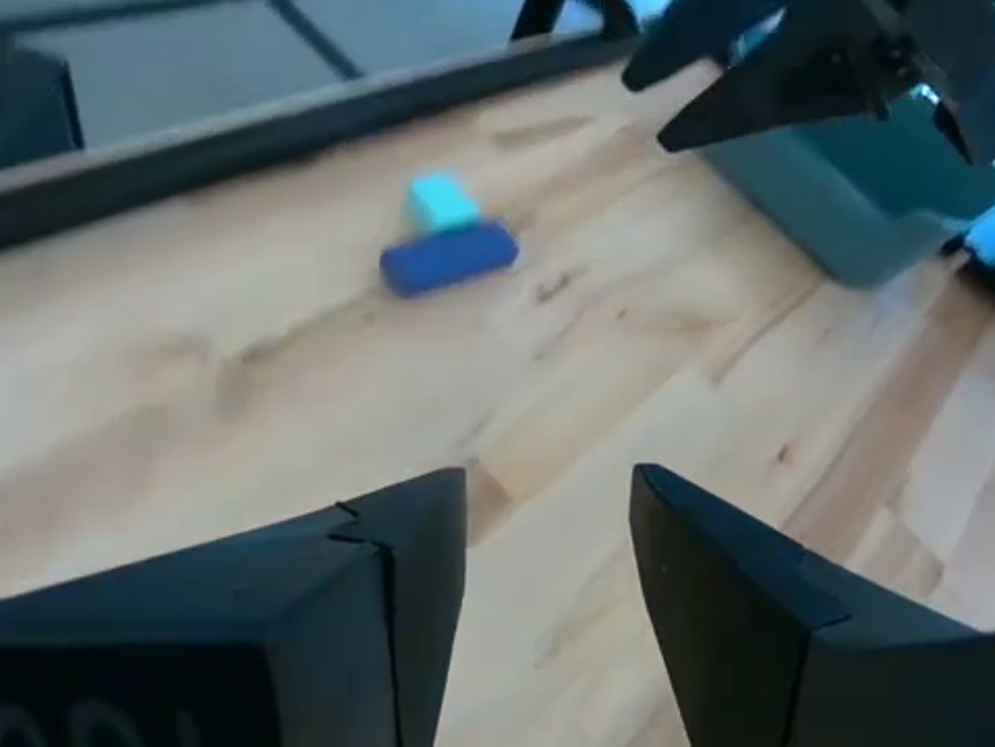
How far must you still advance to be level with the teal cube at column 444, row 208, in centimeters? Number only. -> 28.1
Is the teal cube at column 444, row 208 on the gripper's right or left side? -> left
